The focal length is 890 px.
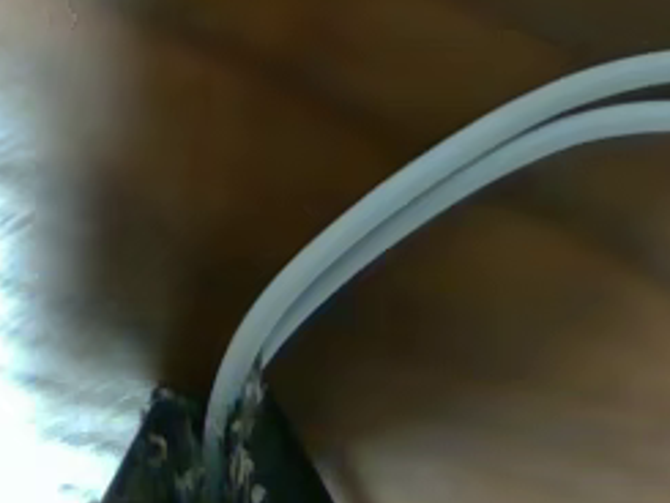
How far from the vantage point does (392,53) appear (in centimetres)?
8.4

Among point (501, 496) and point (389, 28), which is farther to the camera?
point (501, 496)

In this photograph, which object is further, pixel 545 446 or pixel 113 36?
pixel 545 446

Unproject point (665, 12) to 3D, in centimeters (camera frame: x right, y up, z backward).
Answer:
(3.0, 2.2, -8.6)

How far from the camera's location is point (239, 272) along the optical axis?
0.091 meters

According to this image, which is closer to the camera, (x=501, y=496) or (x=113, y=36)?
(x=113, y=36)

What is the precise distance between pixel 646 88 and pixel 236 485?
0.181ft

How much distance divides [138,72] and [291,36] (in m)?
0.015

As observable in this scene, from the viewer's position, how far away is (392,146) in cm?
8.8

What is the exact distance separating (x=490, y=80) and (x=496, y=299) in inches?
0.90

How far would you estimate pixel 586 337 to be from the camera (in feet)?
0.322

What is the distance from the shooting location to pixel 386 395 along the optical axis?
3.87 inches

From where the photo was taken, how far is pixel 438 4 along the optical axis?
8.3 cm

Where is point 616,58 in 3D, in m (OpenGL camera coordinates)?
(0.026, 0.018, -0.087)

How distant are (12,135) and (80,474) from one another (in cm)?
3.9

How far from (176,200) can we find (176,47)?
0.051 ft

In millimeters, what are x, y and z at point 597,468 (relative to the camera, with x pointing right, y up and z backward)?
(28, -23, -105)

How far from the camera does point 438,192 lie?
0.090m

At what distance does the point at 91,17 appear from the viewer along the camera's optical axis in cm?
8.0

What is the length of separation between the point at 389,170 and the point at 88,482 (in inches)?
1.90

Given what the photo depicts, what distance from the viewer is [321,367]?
0.096 metres
